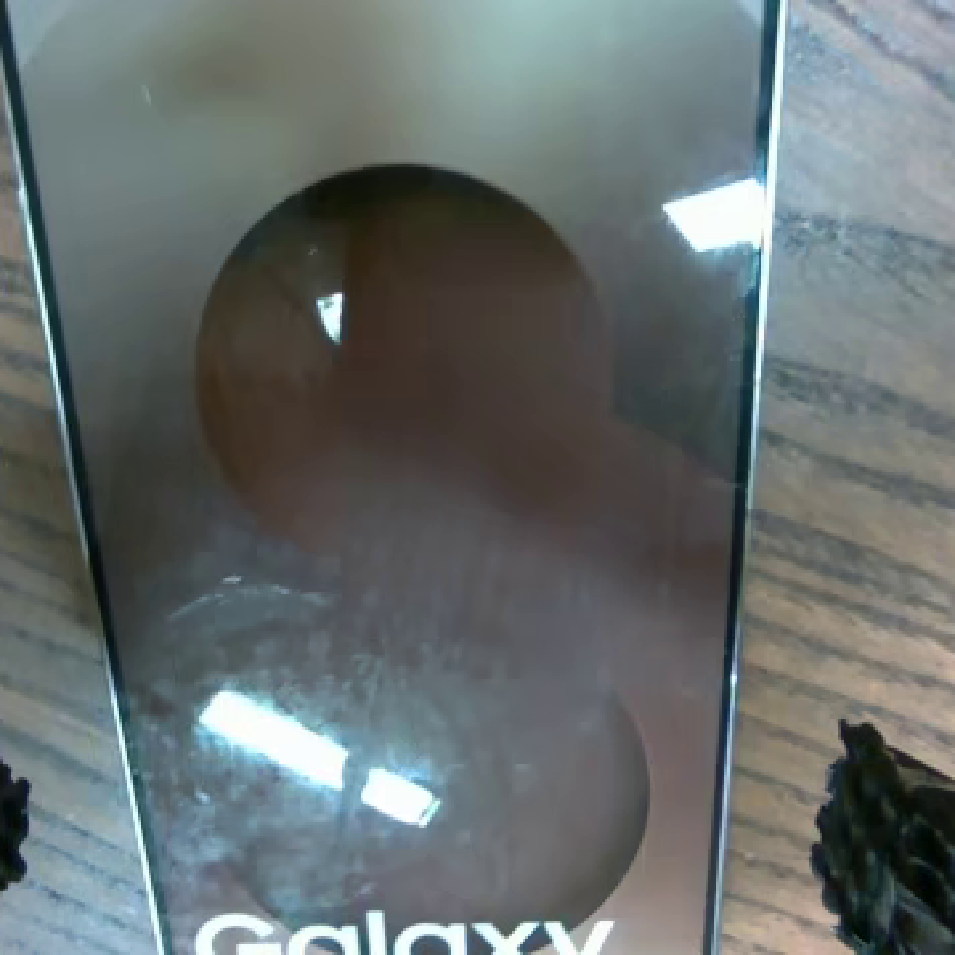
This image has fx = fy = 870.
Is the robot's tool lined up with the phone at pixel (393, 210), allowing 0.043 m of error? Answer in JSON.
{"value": false}

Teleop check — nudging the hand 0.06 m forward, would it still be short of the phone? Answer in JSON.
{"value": false}

